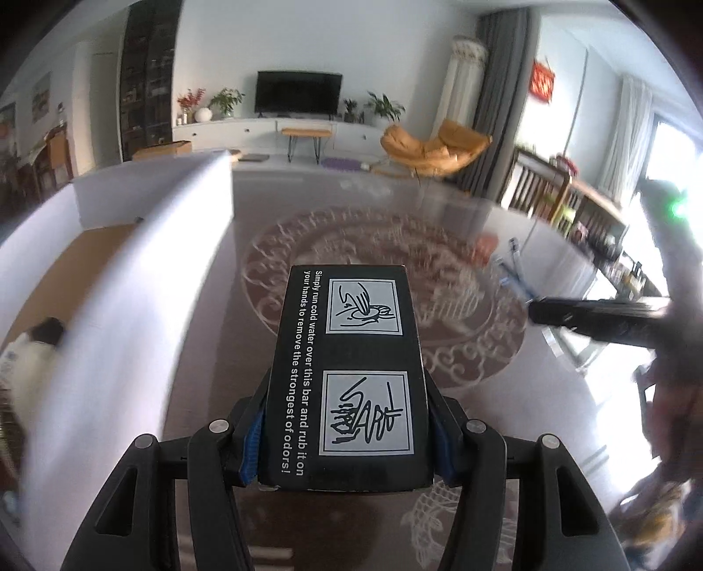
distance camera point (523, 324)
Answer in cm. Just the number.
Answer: 27.9
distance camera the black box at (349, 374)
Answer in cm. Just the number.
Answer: 9.3
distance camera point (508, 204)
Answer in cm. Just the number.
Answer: 219.9
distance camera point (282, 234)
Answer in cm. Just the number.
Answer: 34.0
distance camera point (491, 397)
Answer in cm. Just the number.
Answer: 20.0
